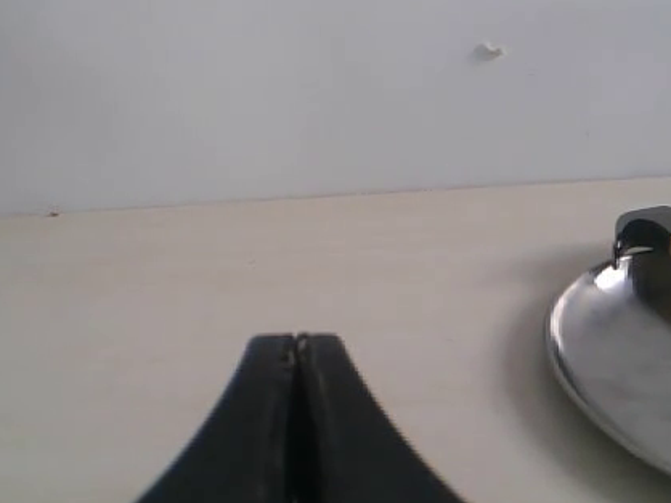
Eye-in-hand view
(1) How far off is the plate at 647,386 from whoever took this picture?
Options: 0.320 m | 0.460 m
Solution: 0.460 m
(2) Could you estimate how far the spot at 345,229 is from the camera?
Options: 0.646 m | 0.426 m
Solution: 0.646 m
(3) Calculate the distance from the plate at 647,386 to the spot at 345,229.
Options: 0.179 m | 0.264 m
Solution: 0.264 m
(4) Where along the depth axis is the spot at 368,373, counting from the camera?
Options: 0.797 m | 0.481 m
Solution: 0.481 m
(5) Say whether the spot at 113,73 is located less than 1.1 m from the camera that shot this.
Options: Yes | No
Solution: Yes
